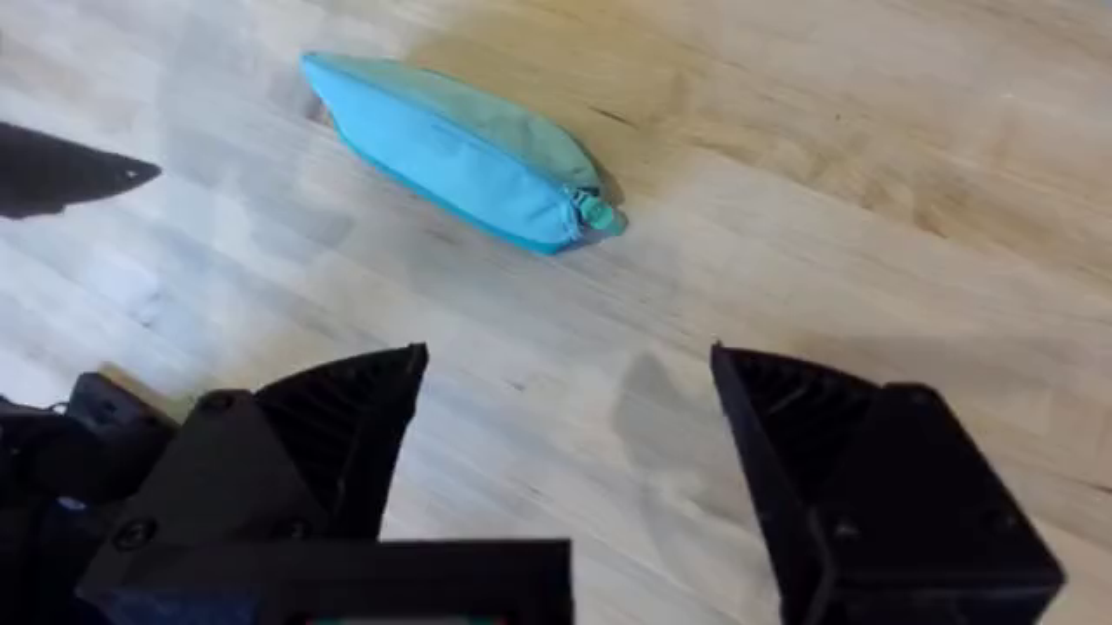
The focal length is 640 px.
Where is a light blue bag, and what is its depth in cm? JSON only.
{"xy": [476, 153], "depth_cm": 40.6}
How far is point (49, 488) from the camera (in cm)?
44.2
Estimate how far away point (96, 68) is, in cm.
60.9
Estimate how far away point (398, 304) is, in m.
0.505
